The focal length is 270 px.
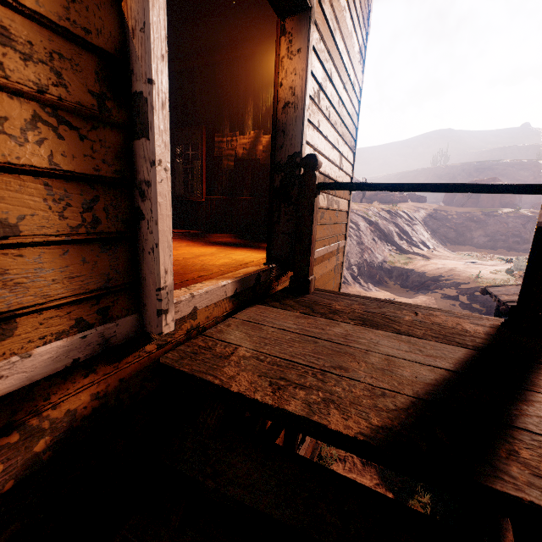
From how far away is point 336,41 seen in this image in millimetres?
3232

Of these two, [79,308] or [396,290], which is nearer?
[79,308]

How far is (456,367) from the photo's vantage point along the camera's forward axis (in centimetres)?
133

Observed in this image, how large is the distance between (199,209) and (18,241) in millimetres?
6333

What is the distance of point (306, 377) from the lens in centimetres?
118

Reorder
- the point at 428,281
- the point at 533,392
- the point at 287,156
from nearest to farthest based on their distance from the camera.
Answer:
the point at 533,392, the point at 287,156, the point at 428,281

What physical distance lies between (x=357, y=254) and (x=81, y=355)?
24.2m

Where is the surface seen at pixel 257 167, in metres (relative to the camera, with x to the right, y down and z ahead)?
(-0.31, -2.31, 6.03)

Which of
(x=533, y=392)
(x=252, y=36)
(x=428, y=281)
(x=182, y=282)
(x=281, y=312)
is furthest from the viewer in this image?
(x=428, y=281)

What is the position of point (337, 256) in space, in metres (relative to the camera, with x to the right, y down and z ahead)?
(1.24, -0.28, 5.05)

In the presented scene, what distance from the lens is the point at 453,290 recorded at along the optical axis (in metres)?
18.0

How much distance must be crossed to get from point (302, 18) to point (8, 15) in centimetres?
227

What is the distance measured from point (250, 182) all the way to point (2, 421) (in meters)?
5.89

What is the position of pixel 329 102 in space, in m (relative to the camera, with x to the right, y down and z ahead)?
(0.72, -2.08, 3.35)

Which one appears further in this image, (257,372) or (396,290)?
(396,290)

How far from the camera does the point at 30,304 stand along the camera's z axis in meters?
0.85

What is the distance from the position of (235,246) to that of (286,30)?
2744 millimetres

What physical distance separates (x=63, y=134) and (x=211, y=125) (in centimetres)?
627

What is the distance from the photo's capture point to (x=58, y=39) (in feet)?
2.75

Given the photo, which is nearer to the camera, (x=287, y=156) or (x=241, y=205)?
(x=287, y=156)

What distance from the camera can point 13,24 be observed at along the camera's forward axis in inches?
29.2

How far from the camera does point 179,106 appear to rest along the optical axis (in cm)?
664

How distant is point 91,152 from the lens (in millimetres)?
958
